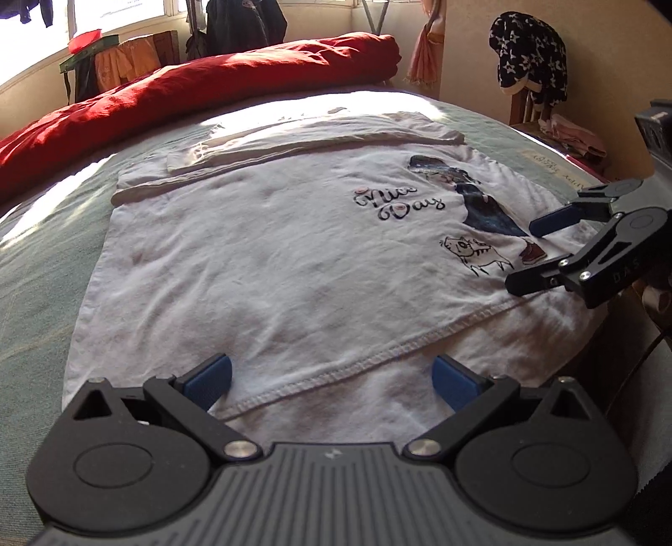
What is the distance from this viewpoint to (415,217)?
24.1cm

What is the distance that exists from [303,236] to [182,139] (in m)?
0.40

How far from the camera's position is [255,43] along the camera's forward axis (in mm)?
1187

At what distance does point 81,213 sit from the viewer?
0.29 m

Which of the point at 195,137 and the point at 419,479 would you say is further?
the point at 195,137

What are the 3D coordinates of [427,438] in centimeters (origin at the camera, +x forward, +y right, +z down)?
(6.1, 2.1, 3.4)

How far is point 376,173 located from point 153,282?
224 mm

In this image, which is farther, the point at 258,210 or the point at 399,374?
the point at 258,210

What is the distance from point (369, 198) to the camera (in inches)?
10.24

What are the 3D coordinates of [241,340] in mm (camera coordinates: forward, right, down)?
(159, -48, 30)

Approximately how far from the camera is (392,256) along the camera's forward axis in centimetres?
20.5

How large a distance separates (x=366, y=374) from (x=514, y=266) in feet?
0.48

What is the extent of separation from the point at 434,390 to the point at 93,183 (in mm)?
532

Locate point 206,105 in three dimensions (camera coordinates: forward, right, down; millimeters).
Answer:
(619, -302, -429)

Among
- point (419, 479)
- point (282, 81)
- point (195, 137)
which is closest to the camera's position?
point (419, 479)

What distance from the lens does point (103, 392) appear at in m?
0.07

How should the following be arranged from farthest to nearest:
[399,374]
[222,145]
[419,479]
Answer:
[222,145]
[399,374]
[419,479]

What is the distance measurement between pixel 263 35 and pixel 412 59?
1113mm

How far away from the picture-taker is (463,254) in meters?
0.21

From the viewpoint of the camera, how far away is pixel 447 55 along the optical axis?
1.47 meters

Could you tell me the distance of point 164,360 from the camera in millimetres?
147

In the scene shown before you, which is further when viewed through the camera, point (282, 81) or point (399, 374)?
point (282, 81)

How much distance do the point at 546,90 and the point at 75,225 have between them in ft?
5.02
